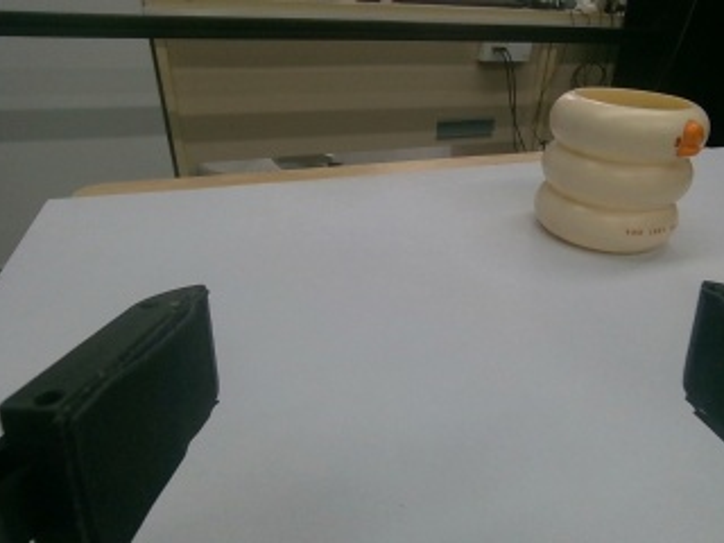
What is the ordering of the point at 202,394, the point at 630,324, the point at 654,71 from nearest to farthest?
1. the point at 202,394
2. the point at 630,324
3. the point at 654,71

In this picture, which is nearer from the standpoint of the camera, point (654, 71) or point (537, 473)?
point (537, 473)

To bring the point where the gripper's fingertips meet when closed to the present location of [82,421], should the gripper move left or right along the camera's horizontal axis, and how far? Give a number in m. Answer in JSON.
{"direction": "left", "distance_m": 0.052}

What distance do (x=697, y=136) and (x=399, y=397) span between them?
9.56 inches

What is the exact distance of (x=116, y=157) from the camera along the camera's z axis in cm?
133.8

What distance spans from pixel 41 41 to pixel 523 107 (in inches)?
53.56

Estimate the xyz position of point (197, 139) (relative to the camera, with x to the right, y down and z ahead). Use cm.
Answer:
(-46.0, -37.4, 141.5)

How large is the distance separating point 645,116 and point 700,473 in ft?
0.681

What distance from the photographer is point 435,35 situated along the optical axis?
112.7 cm

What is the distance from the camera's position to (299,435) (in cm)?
19.4

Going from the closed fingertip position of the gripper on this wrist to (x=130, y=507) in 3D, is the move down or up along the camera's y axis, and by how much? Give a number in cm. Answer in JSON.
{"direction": "down", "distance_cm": 2.6}

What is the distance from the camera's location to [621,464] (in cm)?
18.0

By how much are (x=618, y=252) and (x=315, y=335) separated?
219mm

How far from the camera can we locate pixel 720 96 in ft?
4.296

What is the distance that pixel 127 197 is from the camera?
1.343 ft

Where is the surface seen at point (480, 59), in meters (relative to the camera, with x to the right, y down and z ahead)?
(0.372, -0.662, 1.501)

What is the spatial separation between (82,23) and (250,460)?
41.25 inches

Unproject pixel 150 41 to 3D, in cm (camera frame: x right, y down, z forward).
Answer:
(-51.8, -56.5, 123.5)

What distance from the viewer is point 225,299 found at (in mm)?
277

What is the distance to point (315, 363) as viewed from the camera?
232mm

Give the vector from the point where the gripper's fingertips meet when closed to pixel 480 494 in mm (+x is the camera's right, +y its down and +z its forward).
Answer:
(23, 72, 59)

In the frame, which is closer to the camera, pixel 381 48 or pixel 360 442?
pixel 360 442

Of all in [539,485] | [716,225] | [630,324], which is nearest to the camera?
[539,485]

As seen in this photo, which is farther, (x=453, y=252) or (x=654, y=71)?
(x=654, y=71)

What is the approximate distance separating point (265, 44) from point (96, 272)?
120.0cm

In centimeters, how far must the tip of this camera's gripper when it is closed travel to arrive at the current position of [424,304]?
16.6

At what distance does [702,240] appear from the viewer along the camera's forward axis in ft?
1.164
